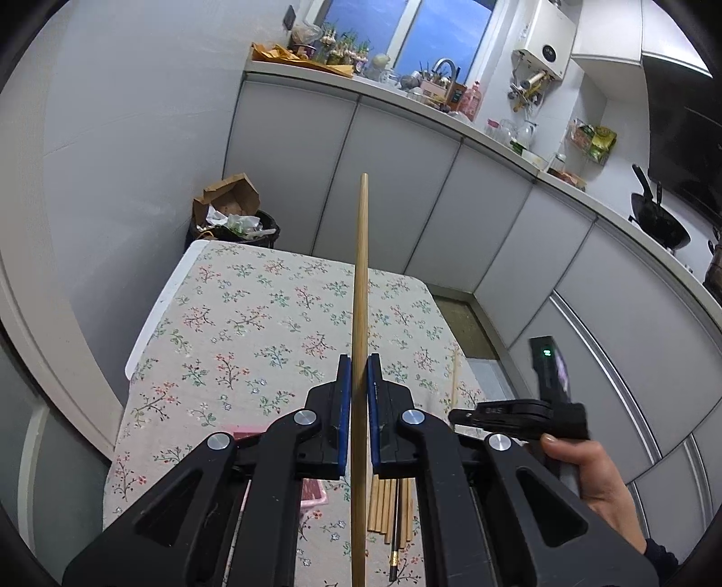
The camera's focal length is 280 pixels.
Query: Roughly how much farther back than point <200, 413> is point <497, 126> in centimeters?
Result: 94.5 centimetres
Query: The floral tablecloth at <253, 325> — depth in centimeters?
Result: 43.2 centimetres
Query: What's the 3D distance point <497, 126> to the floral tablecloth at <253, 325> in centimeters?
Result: 159.6 centimetres
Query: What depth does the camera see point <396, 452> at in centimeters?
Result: 6.9 centimetres
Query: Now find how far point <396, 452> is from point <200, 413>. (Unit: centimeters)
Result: 32.0 centimetres
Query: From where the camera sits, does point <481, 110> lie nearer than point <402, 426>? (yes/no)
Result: no
